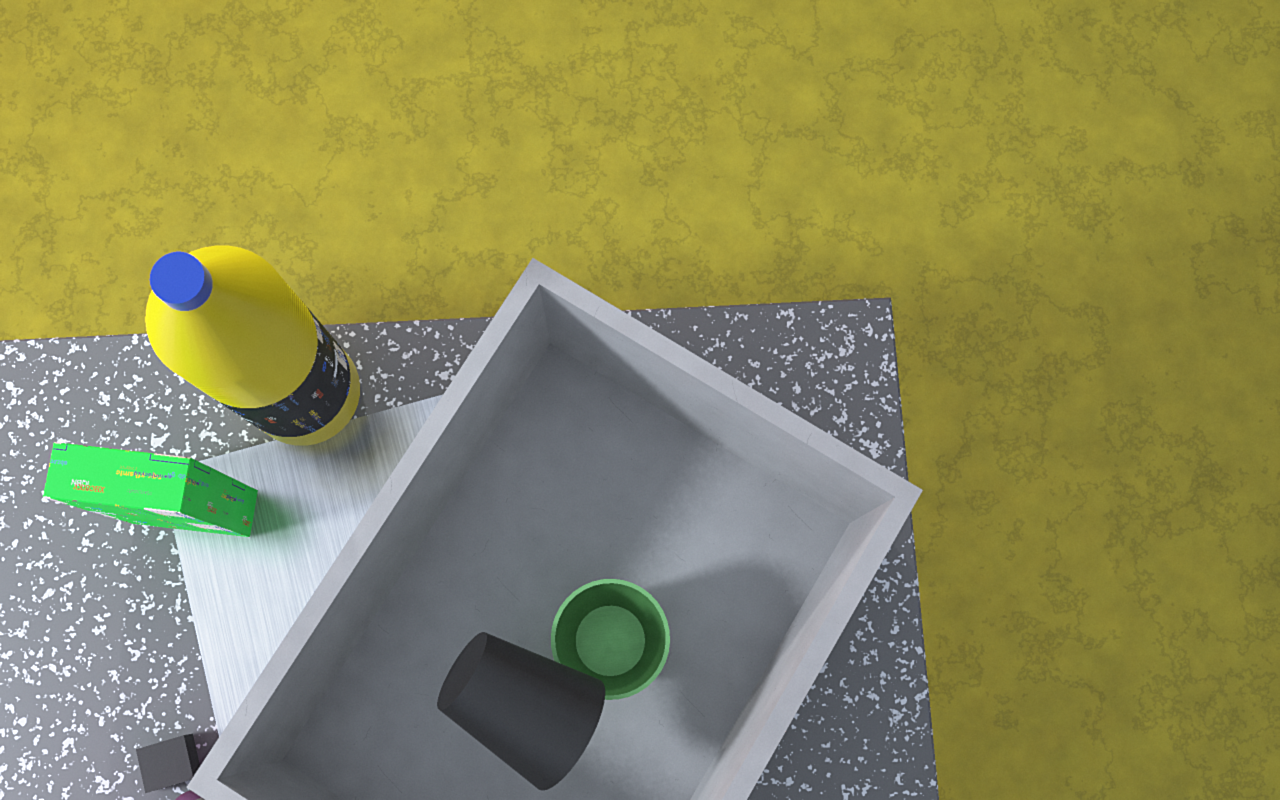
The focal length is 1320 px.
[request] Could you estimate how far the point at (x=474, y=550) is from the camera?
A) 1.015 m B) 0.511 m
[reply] A
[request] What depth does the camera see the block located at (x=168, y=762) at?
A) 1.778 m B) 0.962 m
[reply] B
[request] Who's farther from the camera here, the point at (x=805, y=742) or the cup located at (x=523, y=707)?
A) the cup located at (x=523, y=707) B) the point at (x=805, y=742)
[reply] B
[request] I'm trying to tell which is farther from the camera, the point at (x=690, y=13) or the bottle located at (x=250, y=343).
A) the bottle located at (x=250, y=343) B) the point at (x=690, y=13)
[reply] B
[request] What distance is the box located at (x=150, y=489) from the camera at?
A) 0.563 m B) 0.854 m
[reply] B
